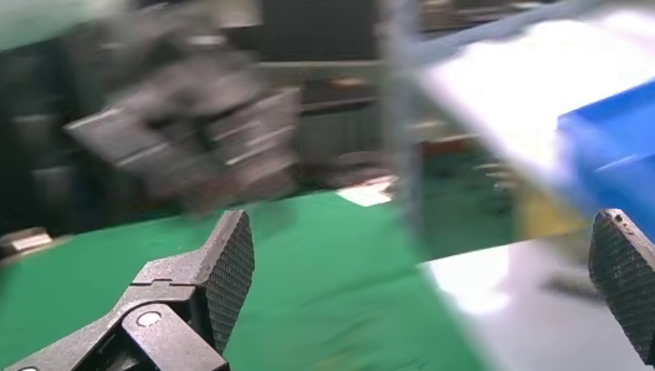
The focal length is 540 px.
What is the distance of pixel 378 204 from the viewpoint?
0.950m

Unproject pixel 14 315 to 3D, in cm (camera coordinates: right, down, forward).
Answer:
(-39.9, 16.8, 74.2)

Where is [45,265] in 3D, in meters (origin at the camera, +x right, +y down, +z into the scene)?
(-0.403, 0.116, 0.830)

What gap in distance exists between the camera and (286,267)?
80.9 cm

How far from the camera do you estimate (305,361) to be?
0.650 meters

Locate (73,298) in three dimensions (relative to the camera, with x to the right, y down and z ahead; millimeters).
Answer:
(-336, 151, 766)

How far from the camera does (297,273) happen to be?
2.613ft

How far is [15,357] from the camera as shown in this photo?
679 millimetres

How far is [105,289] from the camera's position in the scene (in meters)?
0.780

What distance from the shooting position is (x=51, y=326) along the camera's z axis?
2.364ft

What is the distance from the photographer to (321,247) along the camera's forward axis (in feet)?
2.777

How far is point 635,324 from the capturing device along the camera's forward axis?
11.9cm
